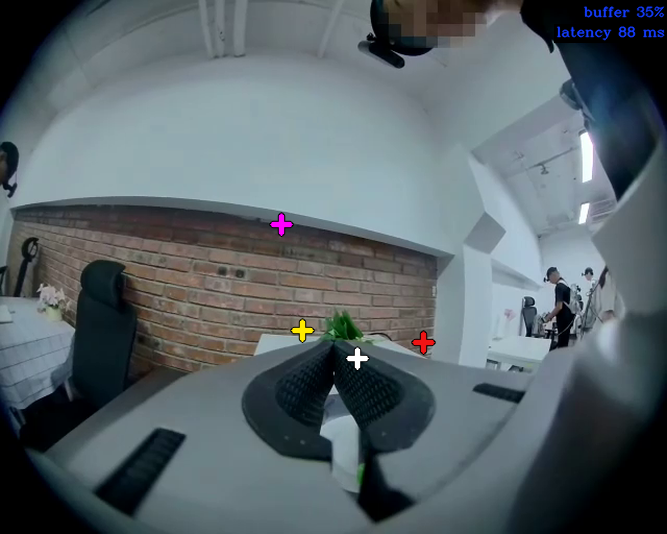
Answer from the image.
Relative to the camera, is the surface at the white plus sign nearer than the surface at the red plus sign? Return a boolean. True
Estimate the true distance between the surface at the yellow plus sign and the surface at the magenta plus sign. 44.0 centimeters
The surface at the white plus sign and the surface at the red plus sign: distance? 95.5 centimeters
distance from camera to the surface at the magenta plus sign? 62.5 centimeters
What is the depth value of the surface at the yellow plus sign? 59.8 centimeters
